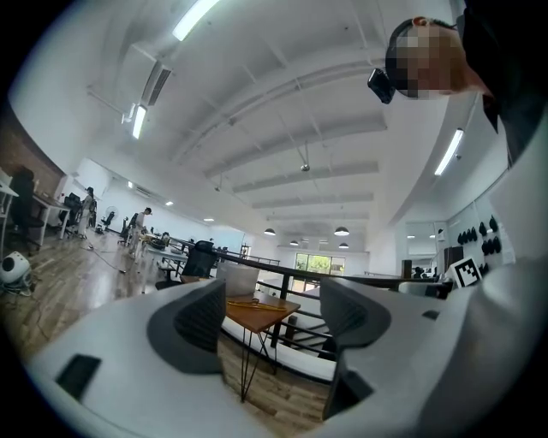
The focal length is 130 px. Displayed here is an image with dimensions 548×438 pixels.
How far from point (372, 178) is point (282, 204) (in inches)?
145.10

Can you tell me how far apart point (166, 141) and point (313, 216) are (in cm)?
638.7

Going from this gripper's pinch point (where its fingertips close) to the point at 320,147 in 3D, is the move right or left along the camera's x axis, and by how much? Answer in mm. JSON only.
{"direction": "right", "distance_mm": 1122}

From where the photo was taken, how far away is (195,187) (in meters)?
4.325

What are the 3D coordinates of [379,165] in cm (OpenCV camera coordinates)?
(279.5, -137.0, 269.4)

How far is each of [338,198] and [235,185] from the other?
421.4 cm

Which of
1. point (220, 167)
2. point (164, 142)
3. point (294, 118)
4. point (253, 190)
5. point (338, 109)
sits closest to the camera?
point (338, 109)

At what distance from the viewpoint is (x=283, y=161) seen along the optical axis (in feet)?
11.532

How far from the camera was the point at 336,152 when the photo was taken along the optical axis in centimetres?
280.0

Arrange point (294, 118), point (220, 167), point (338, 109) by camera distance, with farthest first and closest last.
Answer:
point (220, 167)
point (294, 118)
point (338, 109)

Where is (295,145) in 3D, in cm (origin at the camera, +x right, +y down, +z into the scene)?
(41.0, -131.9, 214.6)

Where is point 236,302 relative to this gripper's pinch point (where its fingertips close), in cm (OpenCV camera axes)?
(-25.5, 52.4, 65.7)

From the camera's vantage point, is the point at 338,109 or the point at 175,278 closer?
the point at 338,109

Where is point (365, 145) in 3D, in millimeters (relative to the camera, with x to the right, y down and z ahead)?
(2069, -1638, 2324)

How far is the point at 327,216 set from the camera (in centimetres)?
589.1

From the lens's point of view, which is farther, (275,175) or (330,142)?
(275,175)

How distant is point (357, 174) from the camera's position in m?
3.202

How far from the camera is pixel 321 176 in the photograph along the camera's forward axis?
3602 mm

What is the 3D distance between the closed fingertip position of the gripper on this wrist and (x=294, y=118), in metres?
2.915

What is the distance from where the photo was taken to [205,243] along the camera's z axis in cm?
183.7

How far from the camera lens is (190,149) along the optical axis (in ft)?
9.550

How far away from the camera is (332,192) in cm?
447.5

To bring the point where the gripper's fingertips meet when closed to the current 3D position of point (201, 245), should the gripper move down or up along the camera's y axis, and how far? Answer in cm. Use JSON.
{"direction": "down", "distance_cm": 38.4}

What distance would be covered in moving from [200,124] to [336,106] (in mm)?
2825

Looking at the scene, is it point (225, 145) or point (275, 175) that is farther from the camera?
point (275, 175)

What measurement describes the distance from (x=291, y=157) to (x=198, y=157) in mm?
2910

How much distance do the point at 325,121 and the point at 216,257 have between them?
310.8 cm
